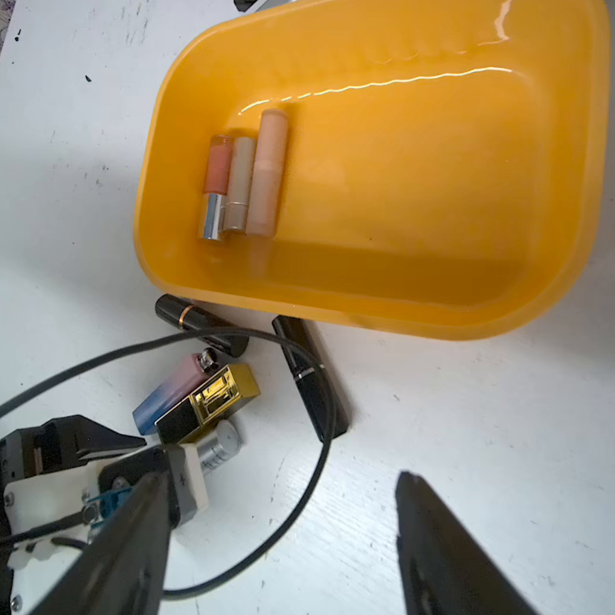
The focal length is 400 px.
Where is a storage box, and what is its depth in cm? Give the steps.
Location: (440, 195)
Endpoints: (154, 107), (604, 157)
Span in the image = √((604 - 154)² + (157 - 107)²) = 453 px
Real span ≈ 24.5 cm
Distance = focal length · real span / span in the image = 400 · 24.5 / 453 = 21.6 cm
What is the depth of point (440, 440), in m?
0.214
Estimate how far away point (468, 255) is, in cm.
21.9
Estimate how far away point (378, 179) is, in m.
0.251
